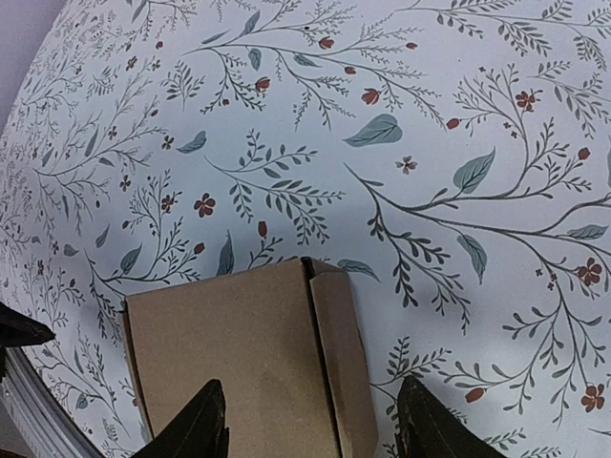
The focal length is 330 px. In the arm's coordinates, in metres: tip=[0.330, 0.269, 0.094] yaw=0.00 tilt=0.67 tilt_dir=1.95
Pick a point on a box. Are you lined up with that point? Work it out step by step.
Box: pixel (270, 329)
Spot straight below the gripper: (326, 376)
Gap right in the image ~ -0.023 m
Gap up in the image ~ 0.018 m
Image right, in the arm's axes = (cos(yaw), sin(yaw)) = (cos(0.00), sin(0.00)) = (1.000, 0.000)
Image up, in the arm's axes = (-sin(yaw), cos(yaw)) = (0.000, 1.000)
Move = gap right * image right + gap up * image up = -0.023 * (1.000, 0.000) + 0.018 * (0.000, 1.000) = (-0.023, 0.018) m
Goal = tip + move = (0.330, 0.269) + (-0.023, 0.018) = (0.307, 0.287) m
Distance to move = sqrt((-0.023)**2 + 0.018**2) = 0.029 m
Lined up (within 0.02 m)? 0.029 >= 0.02, so no
